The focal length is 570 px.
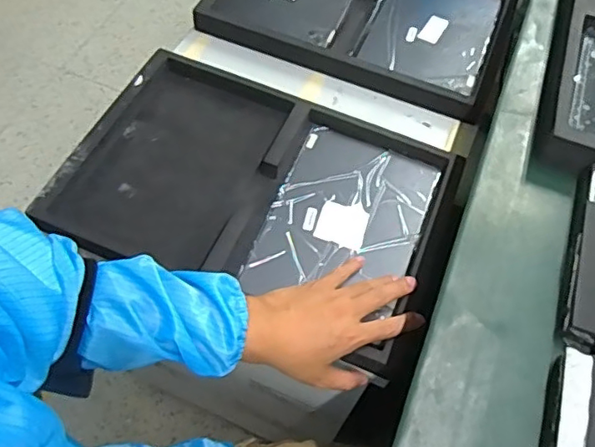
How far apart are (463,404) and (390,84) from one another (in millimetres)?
469

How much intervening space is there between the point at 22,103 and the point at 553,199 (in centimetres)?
130.2

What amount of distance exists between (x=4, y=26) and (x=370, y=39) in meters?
1.17

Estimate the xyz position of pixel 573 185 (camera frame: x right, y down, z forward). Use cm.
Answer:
(27.3, -3.8, 56.6)

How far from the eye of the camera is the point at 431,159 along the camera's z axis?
2.334ft

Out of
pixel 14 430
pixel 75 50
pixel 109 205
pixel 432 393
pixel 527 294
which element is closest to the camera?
pixel 14 430

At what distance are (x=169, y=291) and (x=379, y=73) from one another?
44.7cm

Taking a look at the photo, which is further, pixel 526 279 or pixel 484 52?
pixel 484 52

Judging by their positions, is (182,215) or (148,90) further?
(148,90)

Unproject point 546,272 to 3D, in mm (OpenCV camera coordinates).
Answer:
(227, 45, 521)

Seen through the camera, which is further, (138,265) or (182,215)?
(182,215)

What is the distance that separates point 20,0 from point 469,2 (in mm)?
1275

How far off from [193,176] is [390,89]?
0.985 ft

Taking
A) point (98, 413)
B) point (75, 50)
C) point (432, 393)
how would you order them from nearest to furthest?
1. point (432, 393)
2. point (98, 413)
3. point (75, 50)

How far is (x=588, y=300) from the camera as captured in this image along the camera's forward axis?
478mm

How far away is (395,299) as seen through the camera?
58.4cm

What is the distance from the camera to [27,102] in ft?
4.67

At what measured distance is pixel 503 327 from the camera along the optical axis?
493 mm

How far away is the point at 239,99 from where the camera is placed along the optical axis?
74.5 centimetres

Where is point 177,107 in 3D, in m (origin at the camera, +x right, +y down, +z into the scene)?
(-0.155, -0.150, 0.734)

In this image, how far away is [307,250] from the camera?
2.068ft

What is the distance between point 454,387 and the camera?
1.501 ft

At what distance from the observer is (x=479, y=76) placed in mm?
790
